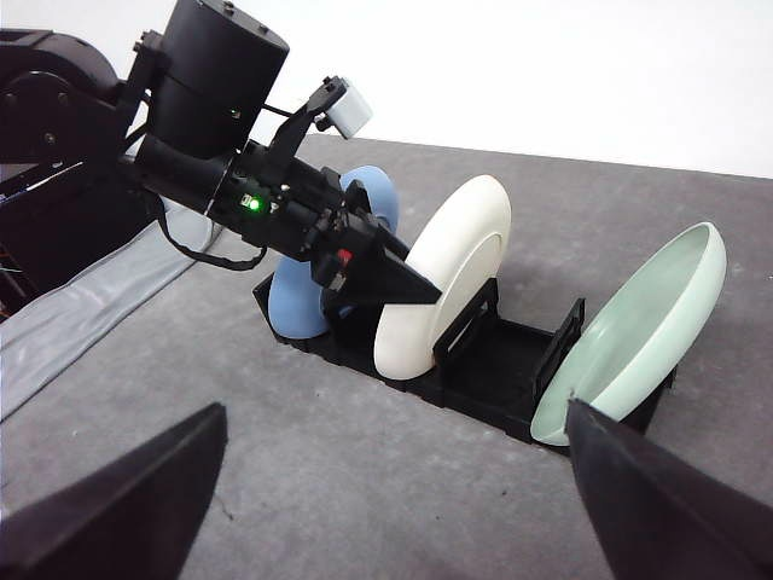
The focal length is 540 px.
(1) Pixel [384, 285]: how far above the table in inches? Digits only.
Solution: 6
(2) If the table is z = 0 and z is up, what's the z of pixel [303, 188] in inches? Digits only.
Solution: 10
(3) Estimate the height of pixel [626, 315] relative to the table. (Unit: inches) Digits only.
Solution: 2
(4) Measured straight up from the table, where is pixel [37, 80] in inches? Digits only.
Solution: 14
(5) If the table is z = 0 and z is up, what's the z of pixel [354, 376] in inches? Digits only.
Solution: 0
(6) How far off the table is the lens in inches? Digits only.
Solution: 16
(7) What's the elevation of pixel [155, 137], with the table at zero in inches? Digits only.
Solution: 12
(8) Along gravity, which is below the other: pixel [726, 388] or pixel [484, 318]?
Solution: pixel [726, 388]
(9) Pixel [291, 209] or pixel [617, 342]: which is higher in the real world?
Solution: pixel [291, 209]
